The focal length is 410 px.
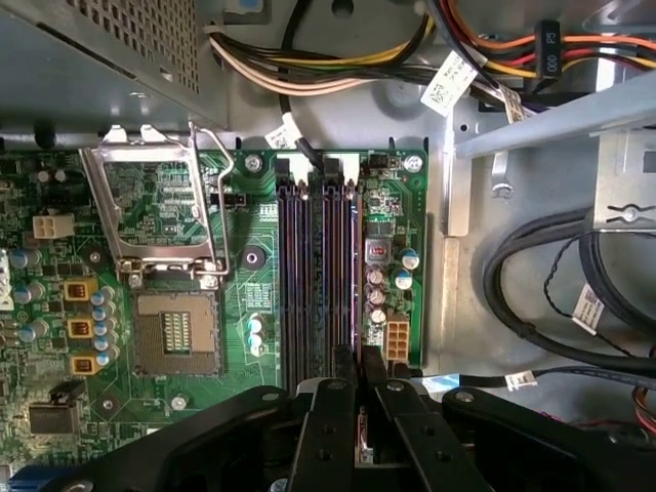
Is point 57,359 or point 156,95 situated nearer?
point 156,95

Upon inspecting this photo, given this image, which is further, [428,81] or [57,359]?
[57,359]

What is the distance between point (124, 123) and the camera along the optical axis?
0.156 meters

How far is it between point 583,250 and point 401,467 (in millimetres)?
142

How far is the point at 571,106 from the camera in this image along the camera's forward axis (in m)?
0.092

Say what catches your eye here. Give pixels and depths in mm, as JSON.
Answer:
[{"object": "socket", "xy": [175, 330], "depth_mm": 194}, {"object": "ram", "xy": [351, 277], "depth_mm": 183}]

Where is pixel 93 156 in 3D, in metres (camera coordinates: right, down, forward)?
(-0.094, -0.038, 0.160)

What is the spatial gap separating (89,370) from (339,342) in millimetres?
121

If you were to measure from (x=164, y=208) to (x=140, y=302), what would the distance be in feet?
0.151

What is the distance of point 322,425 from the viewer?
0.306 ft

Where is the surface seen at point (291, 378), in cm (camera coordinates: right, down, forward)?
(-1.8, 6.1, 19.2)

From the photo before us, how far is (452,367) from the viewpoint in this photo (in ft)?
0.690

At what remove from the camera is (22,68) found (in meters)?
0.089

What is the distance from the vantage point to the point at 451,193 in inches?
7.43

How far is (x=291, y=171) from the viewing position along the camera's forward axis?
17.2 centimetres

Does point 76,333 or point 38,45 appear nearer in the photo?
point 38,45

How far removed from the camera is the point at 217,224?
7.25 inches

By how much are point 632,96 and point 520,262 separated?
140 mm
